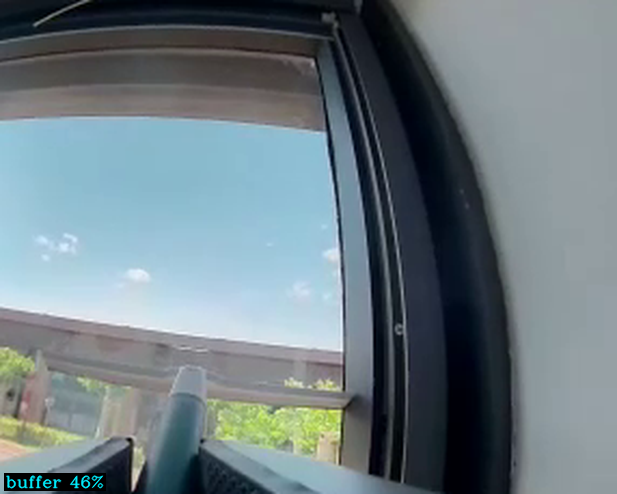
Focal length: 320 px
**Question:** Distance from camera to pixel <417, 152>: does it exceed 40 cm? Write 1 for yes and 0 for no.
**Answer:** 0

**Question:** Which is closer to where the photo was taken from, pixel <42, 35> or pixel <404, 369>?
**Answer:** Pixel <404, 369>

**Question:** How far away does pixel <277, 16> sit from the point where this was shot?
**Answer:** 36.9 cm

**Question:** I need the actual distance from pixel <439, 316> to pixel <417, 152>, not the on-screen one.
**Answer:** 13.9 cm

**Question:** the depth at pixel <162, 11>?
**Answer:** 33.0 cm

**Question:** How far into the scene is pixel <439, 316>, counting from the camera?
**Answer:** 23.3 cm

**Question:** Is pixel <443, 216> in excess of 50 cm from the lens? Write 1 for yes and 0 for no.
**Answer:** 0

